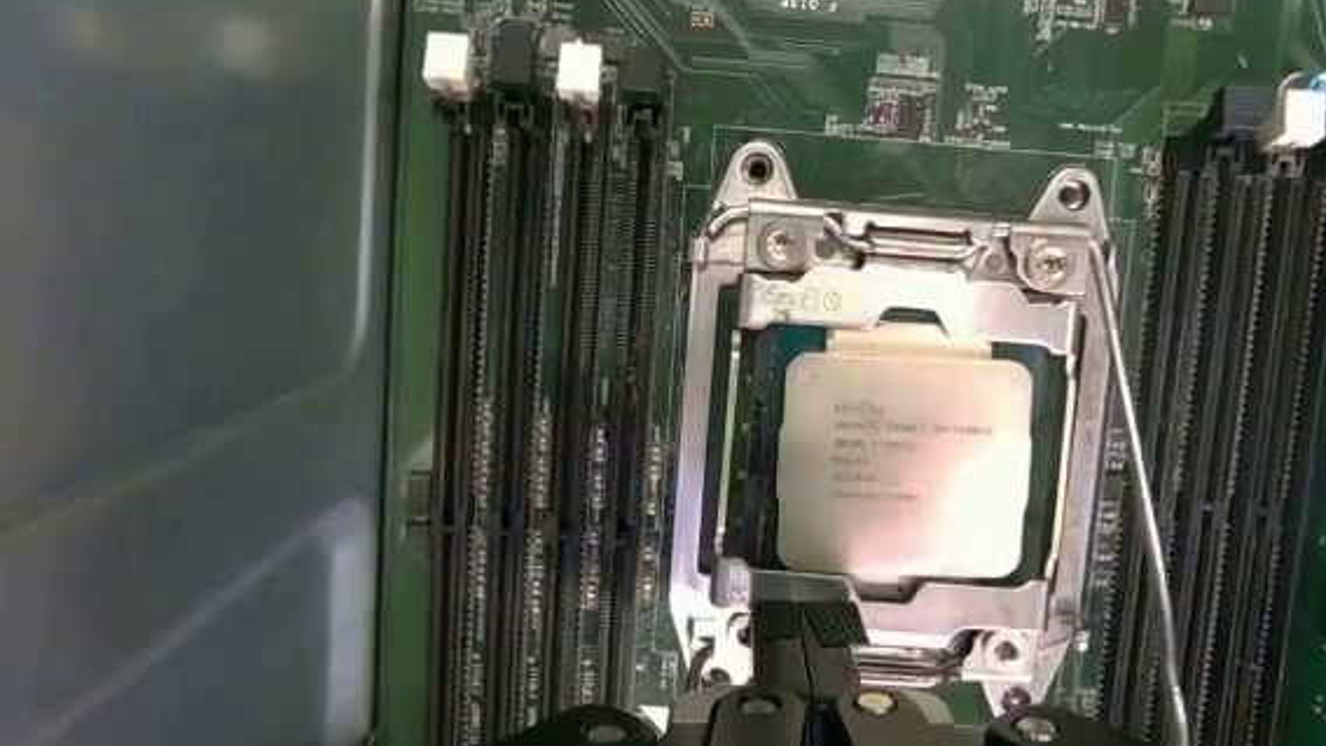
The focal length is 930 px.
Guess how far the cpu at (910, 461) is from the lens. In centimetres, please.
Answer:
About 16.2 centimetres from the camera.
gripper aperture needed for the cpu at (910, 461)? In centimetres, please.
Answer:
I'd say 4.4 centimetres.
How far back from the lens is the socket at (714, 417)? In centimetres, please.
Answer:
16.6 centimetres, roughly.
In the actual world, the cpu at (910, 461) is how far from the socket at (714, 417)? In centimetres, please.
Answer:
I'd say 3.5 centimetres.
